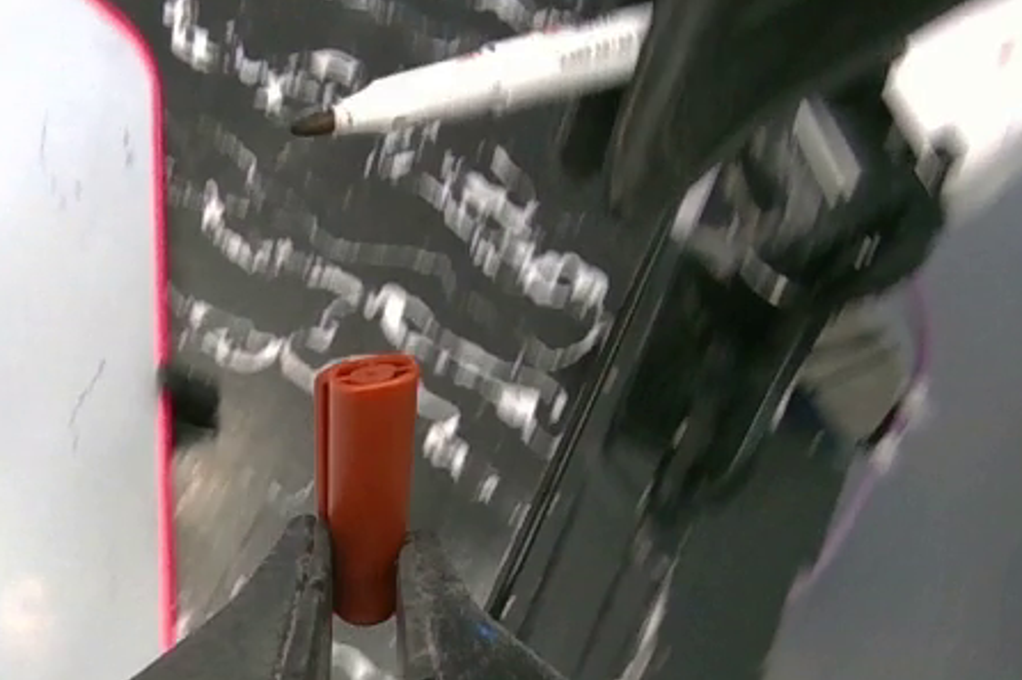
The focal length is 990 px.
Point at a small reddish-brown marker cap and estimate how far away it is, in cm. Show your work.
Position in the image: (365, 385)
Edges: (317, 489), (409, 489)
Span in the image = 409 - 317 = 92 px
Actual span: about 1.2 cm
Distance = focal length * actual span / span in the image = 990 * 1.2 / 92 = 12.9 cm
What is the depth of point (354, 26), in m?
0.543
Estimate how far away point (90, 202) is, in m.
0.402
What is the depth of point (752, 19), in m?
0.158
